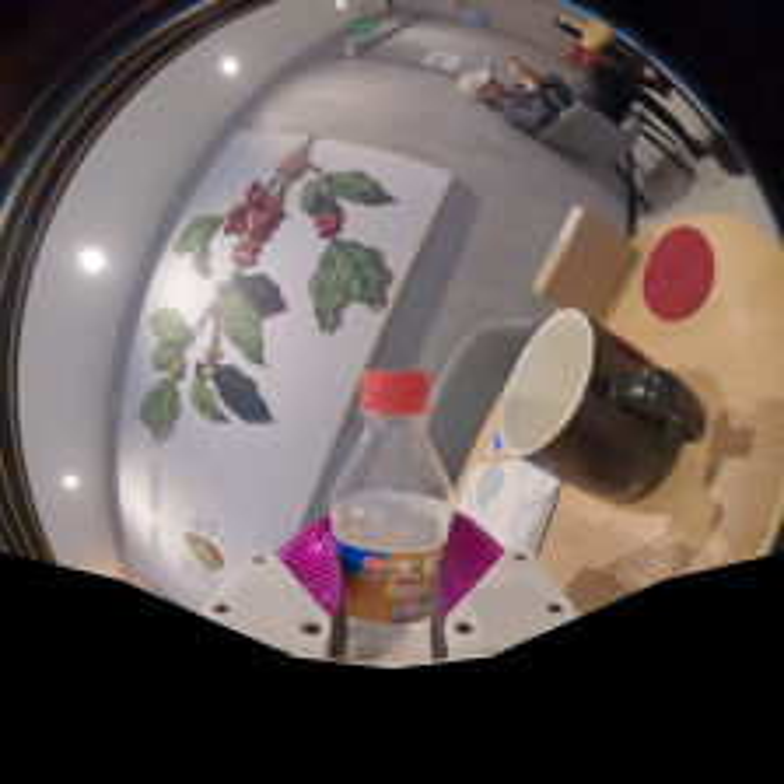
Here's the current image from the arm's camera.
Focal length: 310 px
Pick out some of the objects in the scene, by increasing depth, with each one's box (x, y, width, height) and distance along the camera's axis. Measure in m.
1. black mug: [500, 308, 207, 196], 0.109 m
2. brown cardboard box: [532, 206, 105, 116], 0.220 m
3. white printed paper: [458, 458, 102, 95], 0.281 m
4. gray chair: [427, 318, 112, 165], 1.013 m

